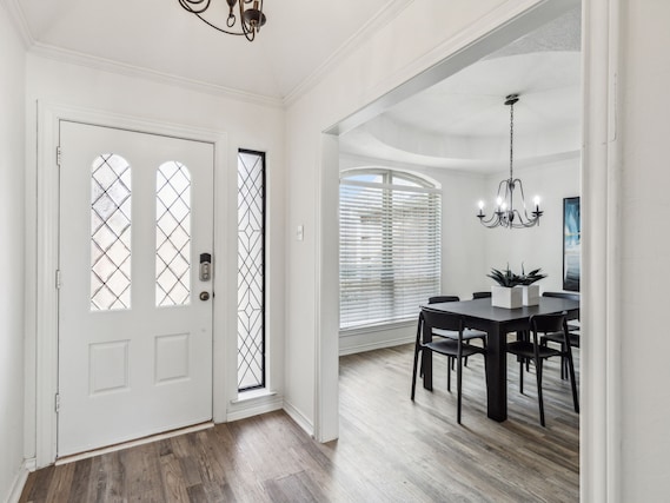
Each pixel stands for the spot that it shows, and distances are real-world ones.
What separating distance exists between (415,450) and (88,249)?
2.36 meters

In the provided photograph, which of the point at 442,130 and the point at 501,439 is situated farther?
the point at 442,130

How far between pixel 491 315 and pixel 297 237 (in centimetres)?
165

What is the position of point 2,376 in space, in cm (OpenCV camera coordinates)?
(-155, 58, 165)

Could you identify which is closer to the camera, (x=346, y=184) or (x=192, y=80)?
(x=192, y=80)

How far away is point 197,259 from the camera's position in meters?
2.50

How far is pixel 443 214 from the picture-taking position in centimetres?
526

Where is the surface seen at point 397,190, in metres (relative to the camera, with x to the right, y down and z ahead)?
(0.80, -0.79, 4.76)

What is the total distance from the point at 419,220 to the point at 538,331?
2446mm

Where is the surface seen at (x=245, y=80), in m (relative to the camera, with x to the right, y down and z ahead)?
(-0.64, -1.21, 2.57)

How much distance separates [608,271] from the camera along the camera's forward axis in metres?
1.08

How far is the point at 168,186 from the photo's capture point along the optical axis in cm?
242

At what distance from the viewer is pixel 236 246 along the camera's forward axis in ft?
8.61

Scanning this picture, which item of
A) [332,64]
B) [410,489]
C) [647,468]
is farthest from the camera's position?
[332,64]

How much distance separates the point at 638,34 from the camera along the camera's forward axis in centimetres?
104

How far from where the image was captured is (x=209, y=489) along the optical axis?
6.19ft

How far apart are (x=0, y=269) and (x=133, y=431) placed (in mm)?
1307

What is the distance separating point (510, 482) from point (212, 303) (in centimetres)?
208

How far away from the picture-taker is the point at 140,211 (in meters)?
2.31

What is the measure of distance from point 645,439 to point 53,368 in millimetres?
2695

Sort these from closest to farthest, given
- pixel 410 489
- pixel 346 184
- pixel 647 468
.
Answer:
pixel 647 468, pixel 410 489, pixel 346 184

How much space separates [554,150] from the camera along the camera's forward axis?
4.42 m

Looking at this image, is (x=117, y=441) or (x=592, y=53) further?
(x=117, y=441)
